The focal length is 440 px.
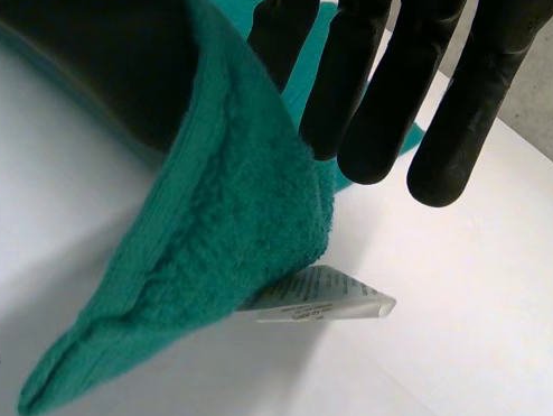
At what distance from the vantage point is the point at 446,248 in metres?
0.301

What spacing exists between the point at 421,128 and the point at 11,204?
36.3 centimetres

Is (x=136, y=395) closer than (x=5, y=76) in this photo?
Yes

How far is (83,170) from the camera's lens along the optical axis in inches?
7.70

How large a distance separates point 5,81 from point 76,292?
0.110 metres

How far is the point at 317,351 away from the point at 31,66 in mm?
193

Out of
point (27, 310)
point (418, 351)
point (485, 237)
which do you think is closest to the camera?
point (27, 310)

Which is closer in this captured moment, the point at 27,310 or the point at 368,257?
the point at 27,310

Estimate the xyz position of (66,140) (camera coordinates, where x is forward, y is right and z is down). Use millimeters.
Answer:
(201, -93, -30)

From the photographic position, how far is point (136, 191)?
0.670 feet

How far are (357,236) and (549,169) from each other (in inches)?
17.68

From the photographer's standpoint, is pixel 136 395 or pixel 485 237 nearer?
pixel 136 395

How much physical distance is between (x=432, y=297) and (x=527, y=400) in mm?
76

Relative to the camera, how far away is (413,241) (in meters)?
0.288

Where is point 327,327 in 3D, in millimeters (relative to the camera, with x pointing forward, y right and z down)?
(209, 24, 56)

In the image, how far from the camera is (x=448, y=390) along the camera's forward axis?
223 mm

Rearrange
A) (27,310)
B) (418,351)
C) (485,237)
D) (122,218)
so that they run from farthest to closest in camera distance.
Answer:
(485,237)
(418,351)
(122,218)
(27,310)

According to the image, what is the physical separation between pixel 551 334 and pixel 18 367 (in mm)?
312

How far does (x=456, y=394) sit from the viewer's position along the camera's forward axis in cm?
22.4

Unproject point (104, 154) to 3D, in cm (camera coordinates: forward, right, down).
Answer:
(20.7, -7.9, -2.5)

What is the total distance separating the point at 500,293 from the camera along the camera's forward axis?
0.299 meters

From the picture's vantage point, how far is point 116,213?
0.630 feet

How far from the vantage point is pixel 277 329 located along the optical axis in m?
0.196
